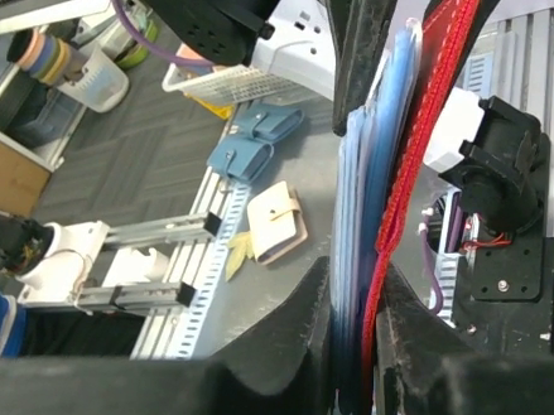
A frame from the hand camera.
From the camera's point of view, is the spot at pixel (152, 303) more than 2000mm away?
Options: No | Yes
No
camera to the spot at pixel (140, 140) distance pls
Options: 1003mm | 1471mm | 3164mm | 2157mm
3164mm
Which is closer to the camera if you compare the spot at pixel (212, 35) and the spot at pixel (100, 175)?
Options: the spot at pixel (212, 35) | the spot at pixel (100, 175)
the spot at pixel (212, 35)
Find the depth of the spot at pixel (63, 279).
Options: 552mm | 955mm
955mm
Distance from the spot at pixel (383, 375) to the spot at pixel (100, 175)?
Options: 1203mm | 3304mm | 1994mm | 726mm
3304mm
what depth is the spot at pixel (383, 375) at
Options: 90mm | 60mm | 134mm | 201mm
90mm
